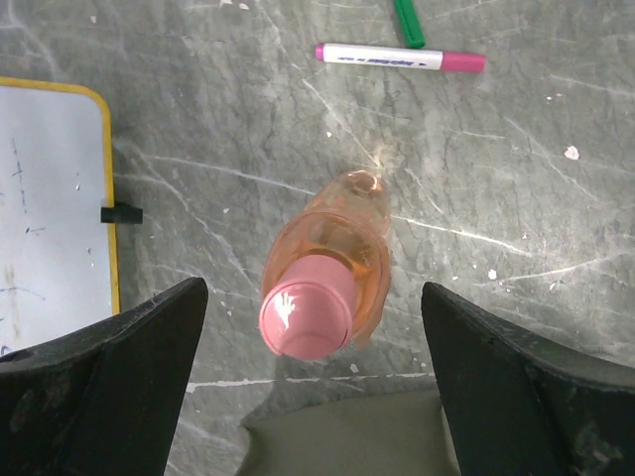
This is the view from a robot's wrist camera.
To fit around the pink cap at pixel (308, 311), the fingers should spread 2.8 cm.
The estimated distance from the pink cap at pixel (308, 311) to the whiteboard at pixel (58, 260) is 28.3 cm.
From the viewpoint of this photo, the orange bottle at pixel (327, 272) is 12.8 cm away.
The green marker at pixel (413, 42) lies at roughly 27.6 cm from the camera.
